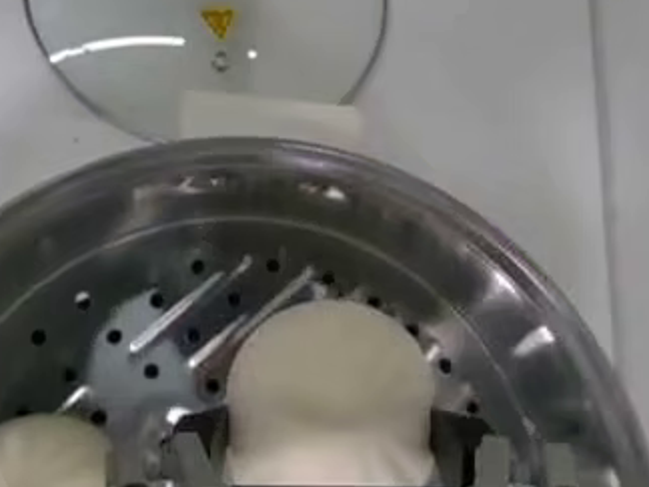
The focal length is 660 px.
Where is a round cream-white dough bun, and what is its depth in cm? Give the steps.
Position in the image: (327, 375)
Edge pixels: (229, 392), (433, 392)
Apparent span = 433 − 229 = 204 px
Physical span ≈ 7.3 cm
Distance = focal length × physical span / apparent span = 660 × 7.3 / 204 = 23.6 cm
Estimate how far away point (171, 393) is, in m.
0.294
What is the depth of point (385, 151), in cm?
50.3
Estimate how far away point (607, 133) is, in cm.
53.7
